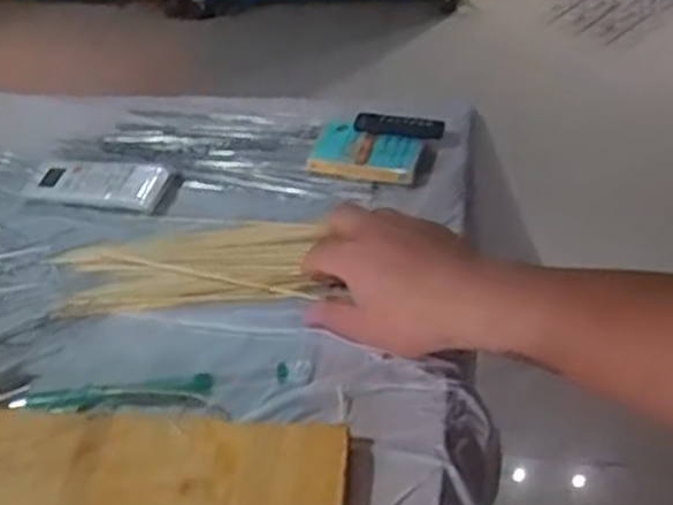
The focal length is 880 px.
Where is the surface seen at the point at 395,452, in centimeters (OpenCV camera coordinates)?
(3.7, 12.8, 57.0)

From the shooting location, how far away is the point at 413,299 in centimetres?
55.6

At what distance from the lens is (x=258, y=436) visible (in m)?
0.56

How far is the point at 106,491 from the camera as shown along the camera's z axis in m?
0.55

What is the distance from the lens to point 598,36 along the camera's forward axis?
2.06 m

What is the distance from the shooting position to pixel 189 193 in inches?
30.08

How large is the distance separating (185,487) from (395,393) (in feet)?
0.50

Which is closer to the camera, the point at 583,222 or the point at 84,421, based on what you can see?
the point at 84,421

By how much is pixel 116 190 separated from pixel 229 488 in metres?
0.33

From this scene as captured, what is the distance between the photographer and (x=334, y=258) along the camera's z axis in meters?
0.61

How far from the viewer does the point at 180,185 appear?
0.77 m

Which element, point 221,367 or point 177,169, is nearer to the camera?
point 221,367

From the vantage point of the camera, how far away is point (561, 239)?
1923 millimetres

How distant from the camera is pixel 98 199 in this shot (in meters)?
0.75

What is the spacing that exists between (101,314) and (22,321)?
0.06 metres

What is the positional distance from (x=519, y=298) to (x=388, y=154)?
0.25 m

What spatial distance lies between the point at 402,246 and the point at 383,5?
1.75m

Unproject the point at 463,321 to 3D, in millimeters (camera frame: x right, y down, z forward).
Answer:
(78, 42, 547)

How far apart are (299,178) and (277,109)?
12.2 centimetres

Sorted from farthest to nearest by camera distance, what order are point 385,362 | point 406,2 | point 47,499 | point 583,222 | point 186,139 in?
point 406,2 → point 583,222 → point 186,139 → point 385,362 → point 47,499

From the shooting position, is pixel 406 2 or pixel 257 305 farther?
pixel 406 2

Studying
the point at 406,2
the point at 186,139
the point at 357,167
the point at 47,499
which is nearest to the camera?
the point at 47,499

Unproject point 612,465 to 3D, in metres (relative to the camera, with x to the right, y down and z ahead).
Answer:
(0.410, 0.316, 1.333)
